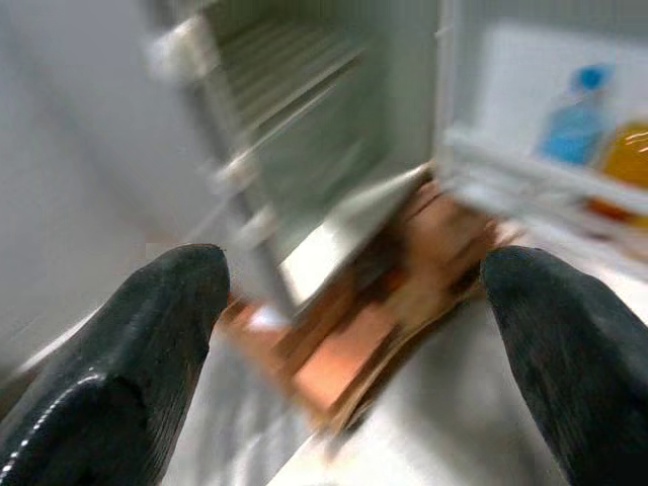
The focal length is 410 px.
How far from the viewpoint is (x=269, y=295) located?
0.60 metres

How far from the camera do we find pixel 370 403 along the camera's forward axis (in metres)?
0.75

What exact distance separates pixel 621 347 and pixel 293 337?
0.65 meters

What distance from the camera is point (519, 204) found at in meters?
0.55

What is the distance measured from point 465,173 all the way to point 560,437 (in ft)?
1.98

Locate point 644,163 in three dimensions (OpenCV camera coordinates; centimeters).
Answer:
(31.9, -7.4, 40.7)

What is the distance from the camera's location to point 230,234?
0.49 m

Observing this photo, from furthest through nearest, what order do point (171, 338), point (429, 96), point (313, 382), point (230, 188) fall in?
point (313, 382) > point (429, 96) > point (230, 188) > point (171, 338)

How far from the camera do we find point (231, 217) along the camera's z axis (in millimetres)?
448

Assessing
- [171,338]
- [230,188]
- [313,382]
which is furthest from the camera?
[313,382]

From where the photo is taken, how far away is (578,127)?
0.45 metres

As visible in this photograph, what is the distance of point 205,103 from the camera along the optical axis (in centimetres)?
32.8

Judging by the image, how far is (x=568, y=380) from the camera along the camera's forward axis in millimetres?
69

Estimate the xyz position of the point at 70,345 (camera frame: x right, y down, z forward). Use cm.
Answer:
(-3.9, 1.7, 6.3)

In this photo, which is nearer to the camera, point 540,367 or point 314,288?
point 540,367

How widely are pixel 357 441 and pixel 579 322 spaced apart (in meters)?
0.73

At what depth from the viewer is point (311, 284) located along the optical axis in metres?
0.60

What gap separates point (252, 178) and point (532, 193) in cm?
35.8

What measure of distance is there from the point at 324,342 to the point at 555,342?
70.7 cm

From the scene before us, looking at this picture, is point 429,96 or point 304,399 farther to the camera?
point 304,399

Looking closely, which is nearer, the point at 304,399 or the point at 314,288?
the point at 314,288

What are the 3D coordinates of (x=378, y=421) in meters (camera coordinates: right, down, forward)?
(0.096, 0.326, 0.727)

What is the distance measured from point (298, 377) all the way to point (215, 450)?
0.672 feet
